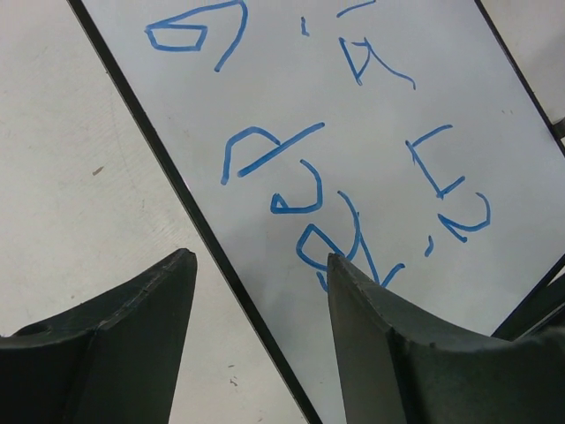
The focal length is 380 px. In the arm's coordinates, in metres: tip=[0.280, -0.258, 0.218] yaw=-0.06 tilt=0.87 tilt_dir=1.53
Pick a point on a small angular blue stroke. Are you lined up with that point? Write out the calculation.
Small angular blue stroke: at (280, 208)
Spot straight below the gripper: (263, 249)
Offset right in the picture: about 0.008 m
Offset up in the picture: about 0.021 m
Picture right, in the arm's axes = (cos(yaw), sin(yaw)) = (cos(-0.06), sin(-0.06)) = (0.998, -0.060)
Picture up, in the arm's axes = (-sin(yaw), cos(yaw)) = (0.060, 0.998)
Move = offset right * picture right + offset up * picture up = 0.008 * (0.998, -0.060) + 0.021 * (0.060, 0.998) = (0.009, 0.020) m
Goal = tip + move = (0.280, -0.258) + (0.009, 0.020) = (0.289, -0.238) m
Length of the move = sqrt(0.009^2 + 0.020^2) = 0.022 m
Lined up (within 0.02 m)? 0.022 >= 0.02, so no
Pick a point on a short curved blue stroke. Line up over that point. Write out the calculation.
Short curved blue stroke: at (165, 24)
Spot straight below the gripper: (263, 249)
Offset right in the picture: about -0.053 m
Offset up in the picture: about 0.116 m
Picture right, in the arm's axes = (cos(yaw), sin(yaw)) = (cos(-0.06), sin(-0.06)) = (0.998, -0.060)
Picture up, in the arm's axes = (-sin(yaw), cos(yaw)) = (0.060, 0.998)
Move = offset right * picture right + offset up * picture up = -0.053 * (0.998, -0.060) + 0.116 * (0.060, 0.998) = (-0.046, 0.119) m
Goal = tip + move = (0.280, -0.258) + (-0.046, 0.119) = (0.234, -0.139) m
Length of the move = sqrt((-0.046)^2 + 0.119^2) = 0.128 m
Already lined up (within 0.02 m)? 0.128 >= 0.02, so no
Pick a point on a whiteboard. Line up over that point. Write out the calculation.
Whiteboard: at (352, 140)
Spot straight below the gripper: (263, 249)
Offset right in the picture: about 0.049 m
Offset up in the picture: about 0.061 m
Picture right, in the arm's axes = (cos(yaw), sin(yaw)) = (cos(-0.06), sin(-0.06)) = (0.998, -0.060)
Picture up, in the arm's axes = (-sin(yaw), cos(yaw)) = (0.060, 0.998)
Move = offset right * picture right + offset up * picture up = 0.049 * (0.998, -0.060) + 0.061 * (0.060, 0.998) = (0.053, 0.058) m
Goal = tip + move = (0.280, -0.258) + (0.053, 0.058) = (0.333, -0.200) m
Length of the move = sqrt(0.053^2 + 0.058^2) = 0.079 m
Already lined up (within 0.02 m)? 0.079 >= 0.02, so no
